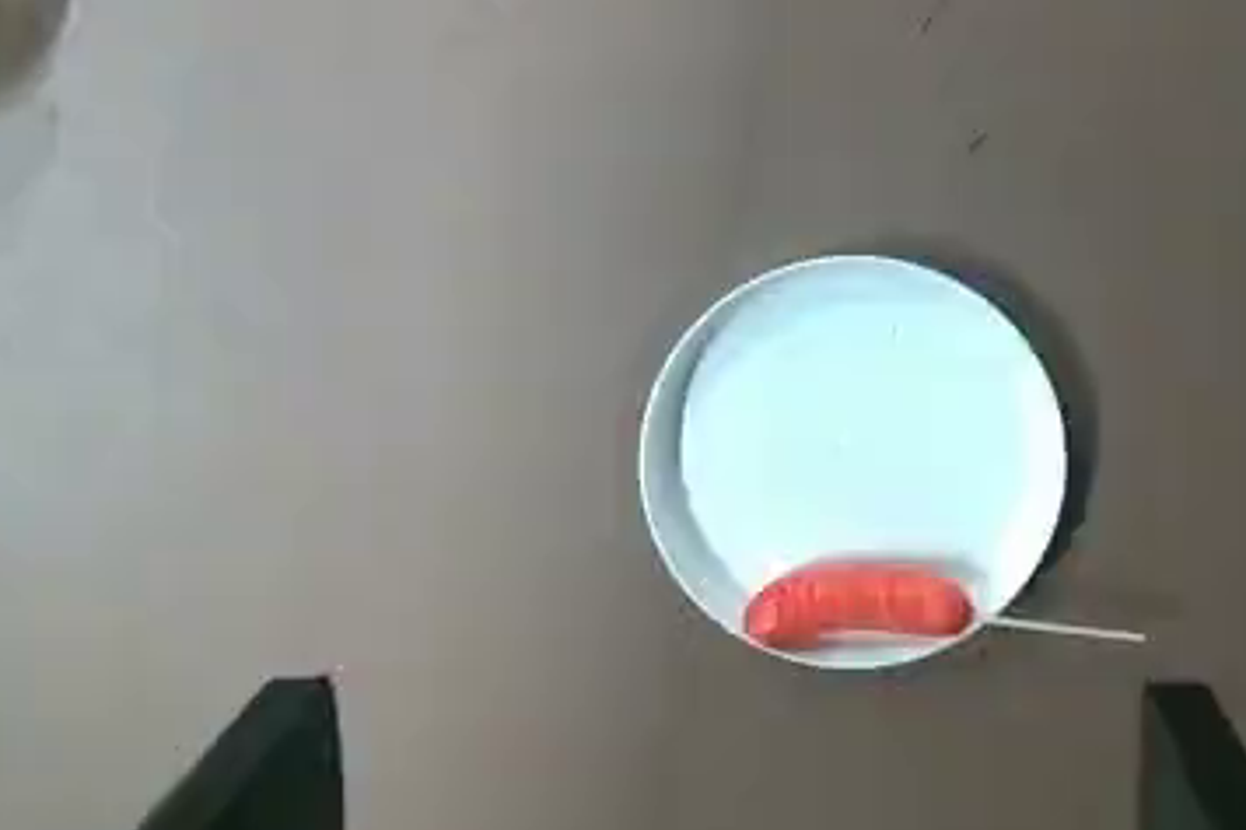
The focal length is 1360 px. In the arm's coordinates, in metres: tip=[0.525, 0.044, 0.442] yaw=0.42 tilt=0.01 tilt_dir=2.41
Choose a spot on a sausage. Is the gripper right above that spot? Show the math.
Sausage: pixel (855, 597)
Where the gripper would land: (813, 241)
Gap right in the picture ≈ 0.016 m
Gap up in the picture ≈ -0.151 m
Picture right, in the arm's axes = (cos(yaw), sin(yaw)) = (cos(0.42), sin(0.42)) = (0.913, 0.408)
Picture up, in the arm's axes = (-sin(yaw), cos(yaw)) = (-0.408, 0.913)
Move = gap right × picture right + gap up × picture up = 0.016 × (0.913, 0.408) + (-0.151) × (-0.408, 0.913) = (0.076, -0.131) m
Target = tip + move = (0.525, 0.044) + (0.076, -0.131) = (0.601, -0.087) m
Distance to move = √(0.076² + (-0.131)²) = 0.151 m
Lined up (within 0.02 m)? 0.151 ≥ 0.02, so no
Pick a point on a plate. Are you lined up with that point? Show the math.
Plate: pixel (855, 407)
Where the gripper would land: (813, 241)
Gap right in the picture ≈ 0.018 m
Gap up in the picture ≈ -0.073 m
Picture right, in the arm's axes = (cos(yaw), sin(yaw)) = (cos(0.42), sin(0.42)) = (0.913, 0.408)
Picture up, in the arm's axes = (-sin(yaw), cos(yaw)) = (-0.408, 0.913)
Move = gap right × picture right + gap up × picture up = 0.018 × (0.913, 0.408) + (-0.073) × (-0.408, 0.913) = (0.046, -0.059) m
Target = tip + move = (0.525, 0.044) + (0.046, -0.059) = (0.571, -0.015) m
Distance to move = √(0.046² + (-0.059)²) = 0.075 m
Lined up (within 0.02 m)? 0.075 ≥ 0.02, so no
